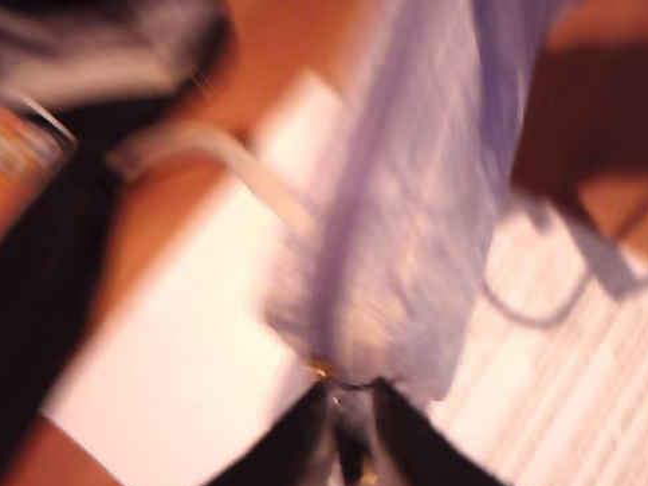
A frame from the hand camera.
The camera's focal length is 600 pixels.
<question>Depth of the point at (282, 316) from the viewer? No need to be exact.</question>
<answer>11 in.</answer>
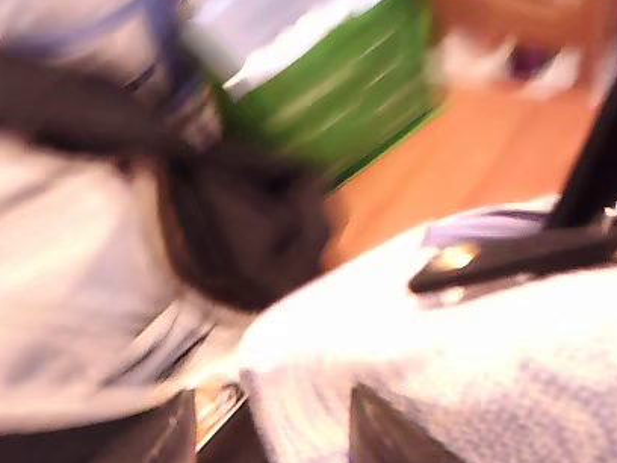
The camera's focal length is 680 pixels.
<question>Depth of the point at (460, 167) from the viewer? No need to be exact.</question>
<answer>22 in.</answer>
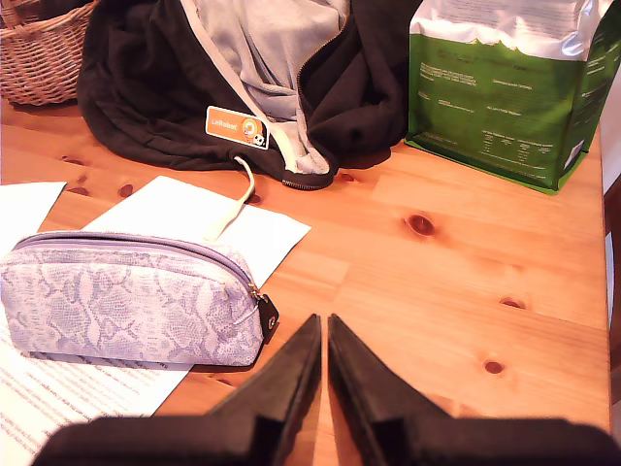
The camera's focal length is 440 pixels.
<question>Depth of the point at (473, 308) from the viewer? No need to be exact.</question>
<answer>14 in.</answer>
